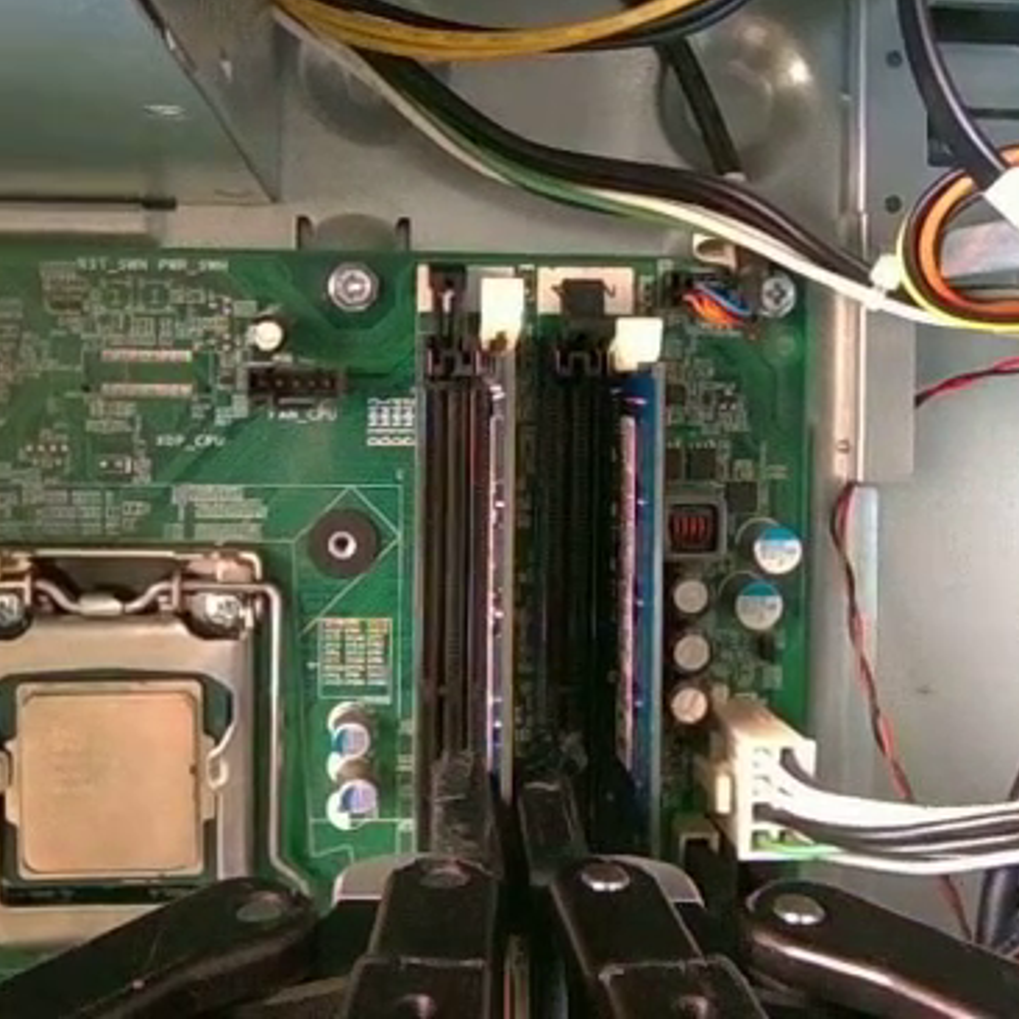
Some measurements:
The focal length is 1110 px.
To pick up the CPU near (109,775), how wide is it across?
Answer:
3.1 cm
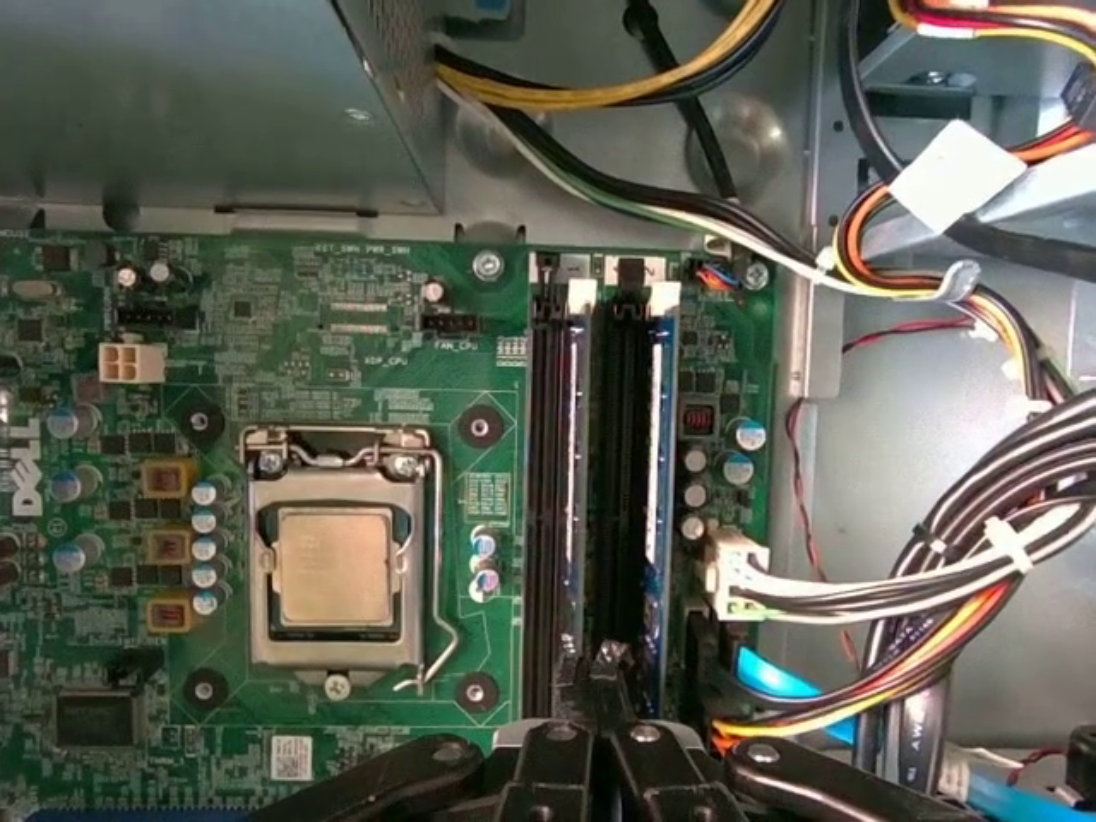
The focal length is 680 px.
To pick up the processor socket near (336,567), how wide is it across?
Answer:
3.0 cm
